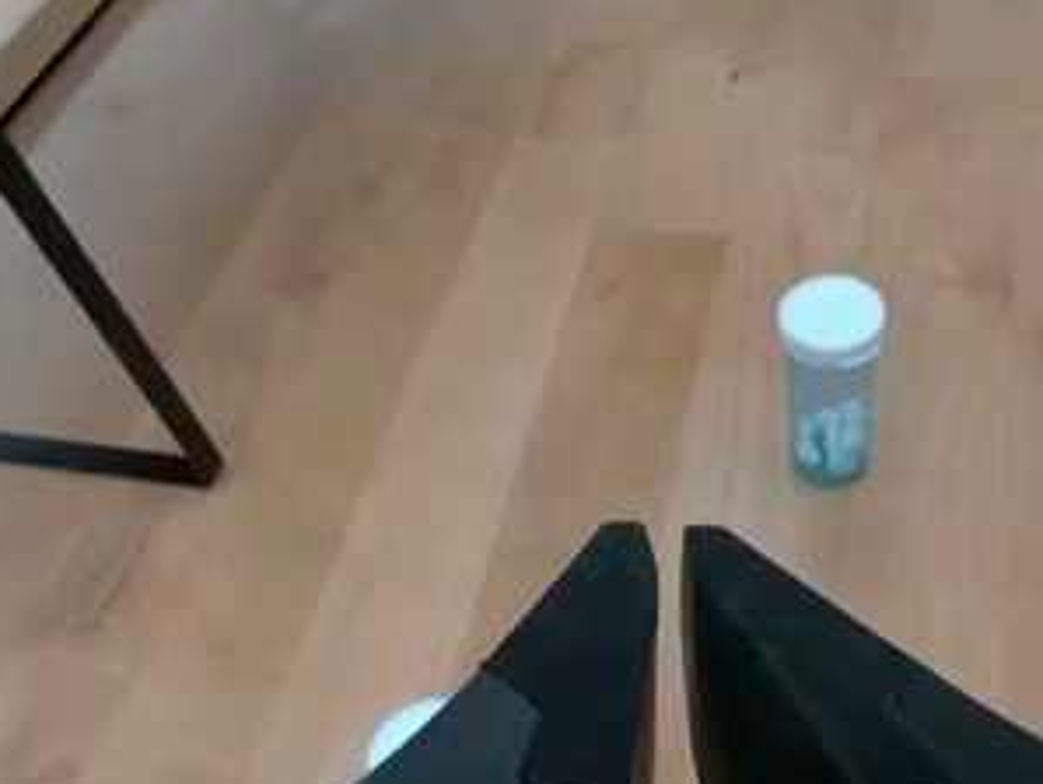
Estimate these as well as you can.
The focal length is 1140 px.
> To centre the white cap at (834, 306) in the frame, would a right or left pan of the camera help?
right
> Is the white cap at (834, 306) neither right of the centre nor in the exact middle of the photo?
no
